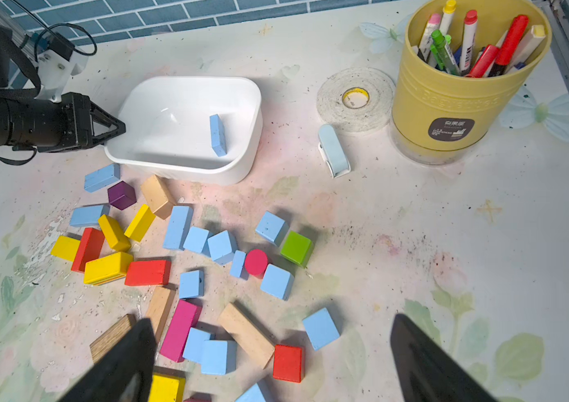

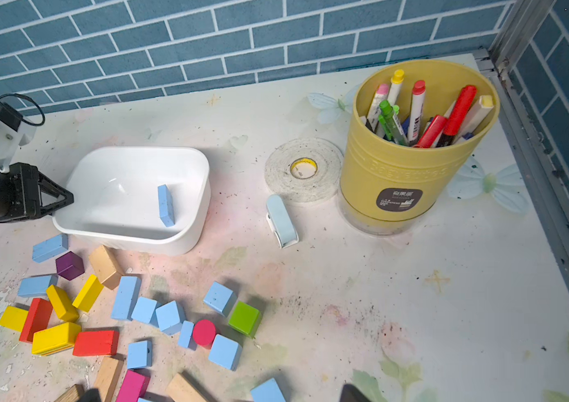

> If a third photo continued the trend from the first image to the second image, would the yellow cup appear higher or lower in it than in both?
lower
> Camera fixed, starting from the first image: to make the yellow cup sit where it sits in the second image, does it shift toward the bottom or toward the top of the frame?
toward the bottom
